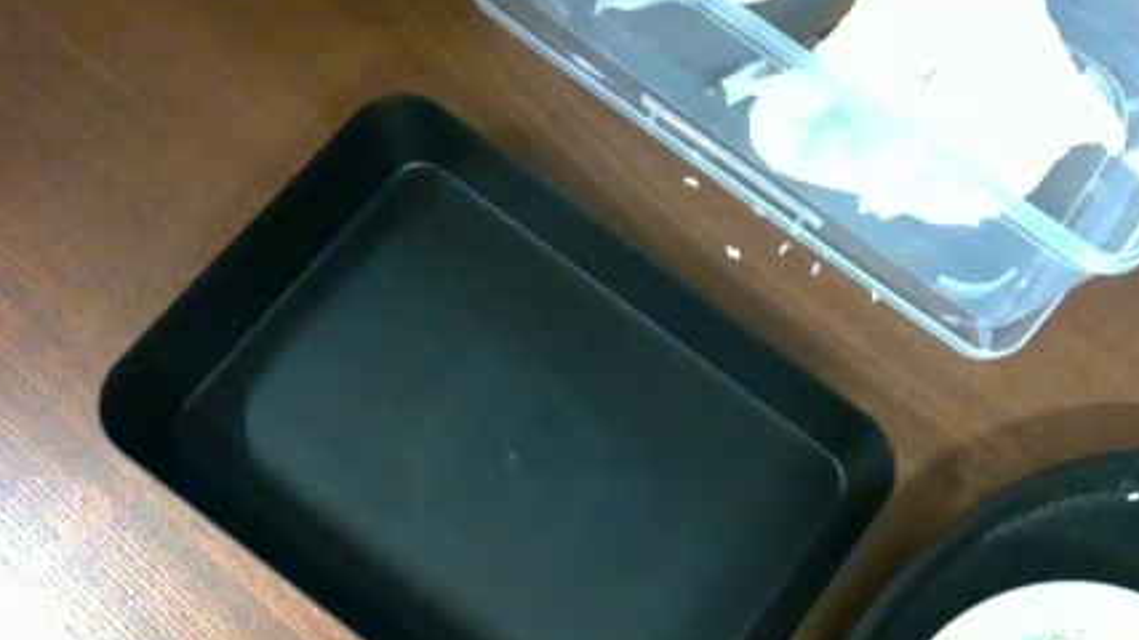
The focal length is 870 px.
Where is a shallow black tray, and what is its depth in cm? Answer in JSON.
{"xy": [558, 486], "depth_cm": 37.4}
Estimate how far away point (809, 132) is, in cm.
37.7
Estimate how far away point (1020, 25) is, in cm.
41.5
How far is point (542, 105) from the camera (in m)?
0.414
